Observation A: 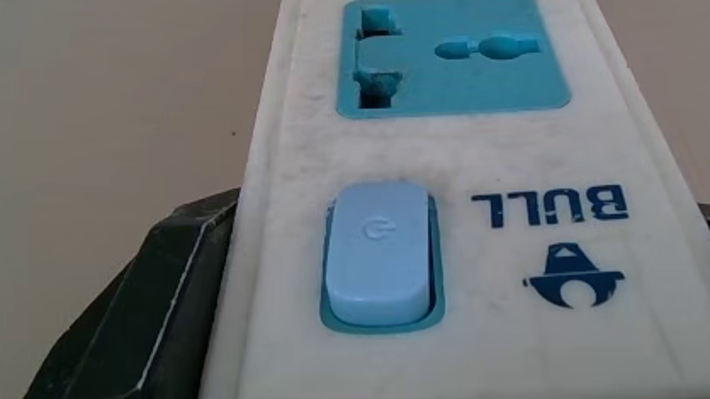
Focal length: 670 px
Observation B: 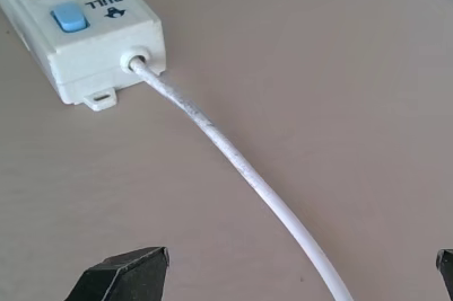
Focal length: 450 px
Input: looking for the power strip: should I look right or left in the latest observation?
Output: Left
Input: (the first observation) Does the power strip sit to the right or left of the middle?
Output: Right
